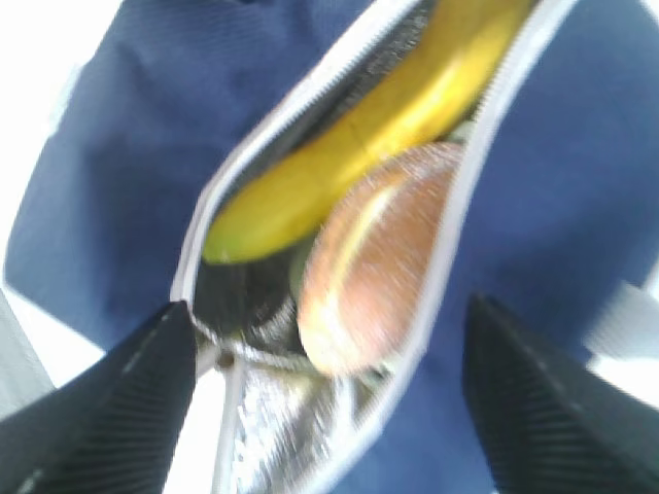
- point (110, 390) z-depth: 0.080m.
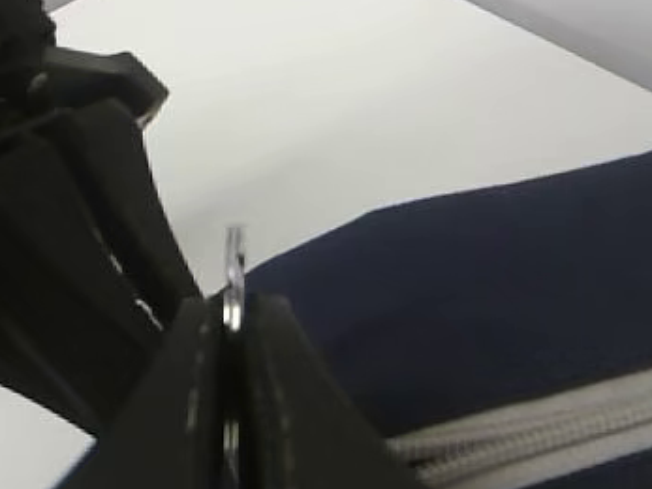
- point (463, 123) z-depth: 0.564m.
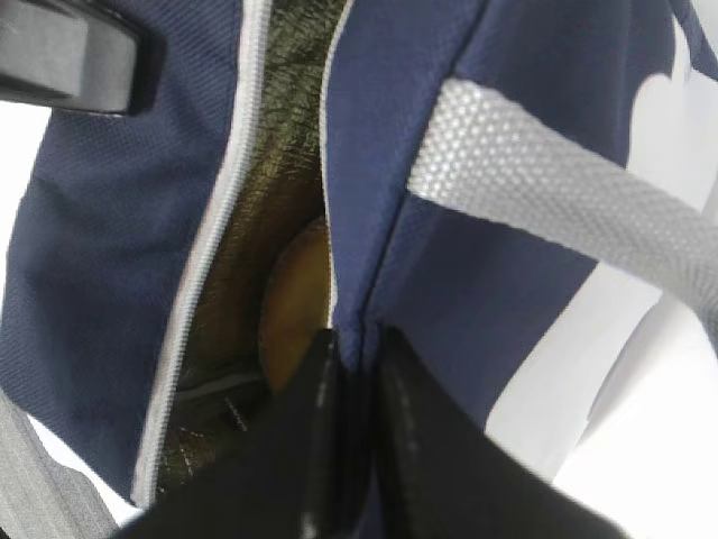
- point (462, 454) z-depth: 0.073m.
